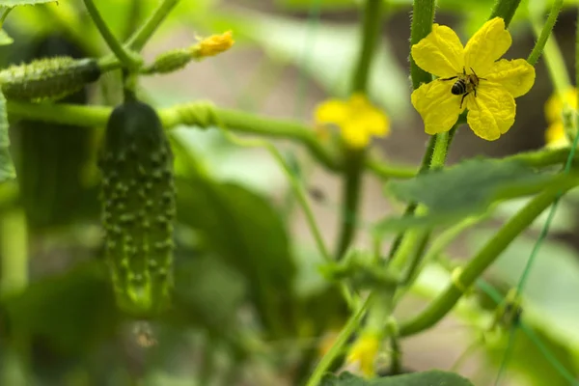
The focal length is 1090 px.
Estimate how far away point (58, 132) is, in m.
0.625
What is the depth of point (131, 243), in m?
0.460
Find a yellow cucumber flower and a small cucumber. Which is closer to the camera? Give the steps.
Yellow cucumber flower: pixel (470, 80), depth ≈ 39.1 cm
Small cucumber: pixel (138, 208), depth ≈ 45.6 cm
Comparison: 39.1 < 45.6
Closer to the camera: yellow cucumber flower
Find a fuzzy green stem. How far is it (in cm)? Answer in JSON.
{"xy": [175, 121], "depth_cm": 49.2}
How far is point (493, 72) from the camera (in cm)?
38.9
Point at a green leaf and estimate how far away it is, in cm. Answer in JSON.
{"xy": [466, 190], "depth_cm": 33.6}
